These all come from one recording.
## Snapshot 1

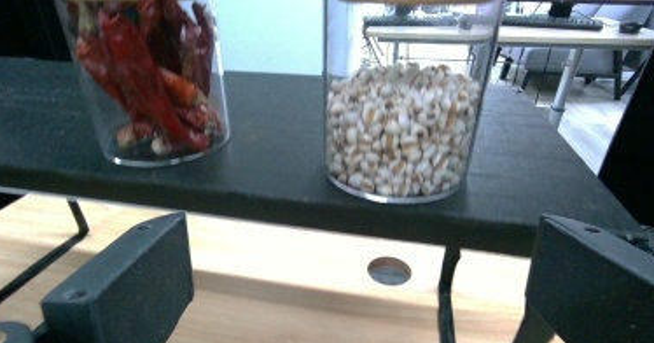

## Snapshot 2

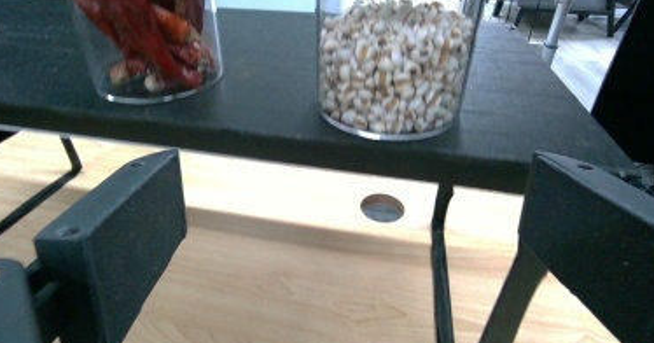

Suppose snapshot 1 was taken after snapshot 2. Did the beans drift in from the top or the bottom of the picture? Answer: The top
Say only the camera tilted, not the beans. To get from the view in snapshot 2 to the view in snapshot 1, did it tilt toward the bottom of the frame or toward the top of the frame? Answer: Toward the top of the frame
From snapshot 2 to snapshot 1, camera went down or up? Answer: Up
